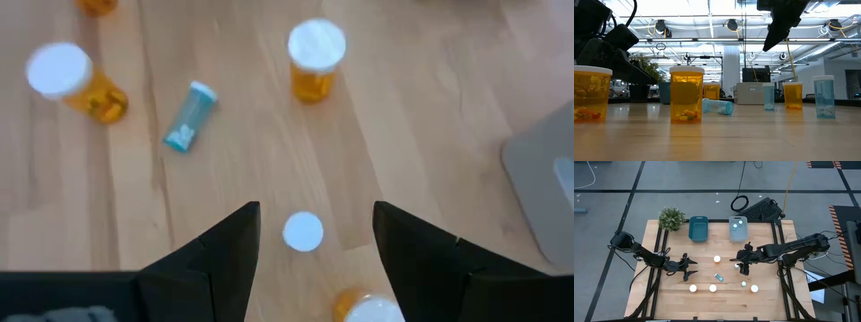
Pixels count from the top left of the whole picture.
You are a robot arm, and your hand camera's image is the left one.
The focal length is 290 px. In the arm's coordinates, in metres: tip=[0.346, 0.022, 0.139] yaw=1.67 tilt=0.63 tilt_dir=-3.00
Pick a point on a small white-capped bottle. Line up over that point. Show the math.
Small white-capped bottle: pixel (303, 230)
Going straight down, the gripper lands at: (307, 225)
Offset right in the picture ≈ -0.002 m
Offset up in the picture ≈ -0.003 m
Picture right, in the arm's axes = (cos(yaw), sin(yaw)) = (cos(1.67), sin(1.67)) = (-0.099, 0.995)
Picture up, in the arm's axes = (-sin(yaw), cos(yaw)) = (-0.995, -0.099)
Move = offset right * picture right + offset up * picture up = -0.002 * (-0.099, 0.995) + (-0.003) * (-0.995, -0.099) = (0.003, -0.002) m
Goal = tip + move = (0.346, 0.022) + (0.003, -0.002) = (0.349, 0.020) m
Distance to move = sqrt(0.003^2 + (-0.002)^2) = 0.004 m
Lined up already (within 0.02 m)? 0.004 < 0.02, so yes
